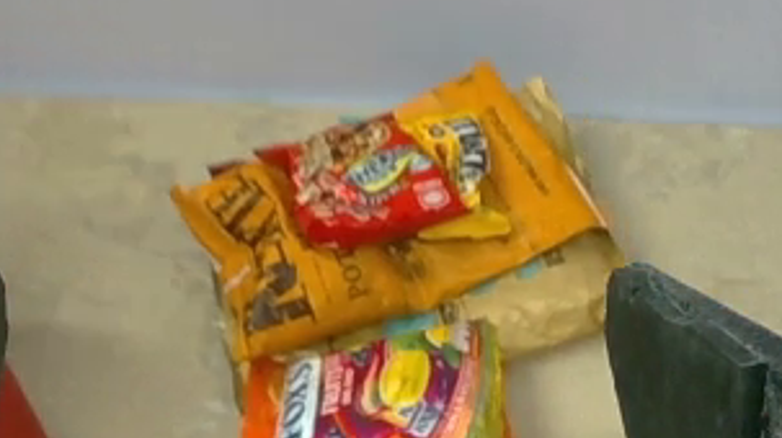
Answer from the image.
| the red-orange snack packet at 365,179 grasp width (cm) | 10.5 |
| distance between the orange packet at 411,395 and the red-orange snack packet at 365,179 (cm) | 16.7 |
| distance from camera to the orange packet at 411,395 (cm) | 60.0 |
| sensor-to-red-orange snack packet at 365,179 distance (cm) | 70.5 |
